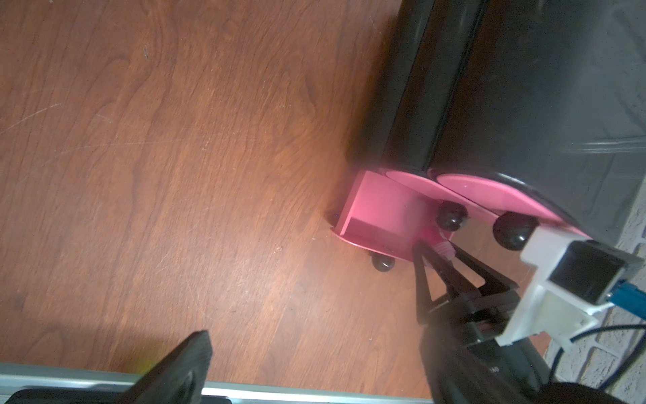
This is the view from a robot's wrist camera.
Query: What is the distance between the camera and the surface at (80, 164) in mm?
Result: 193 mm
Query: Determine the distance from the surface at (373, 296) to the surface at (80, 164). (in mm)
Result: 361 mm
Query: The surface at (398, 112) and the surface at (295, 294): distance in mm?
Result: 230 mm
Query: Seen from the camera, which is farther off, the surface at (452, 214) or the surface at (373, 296)?
Result: the surface at (373, 296)
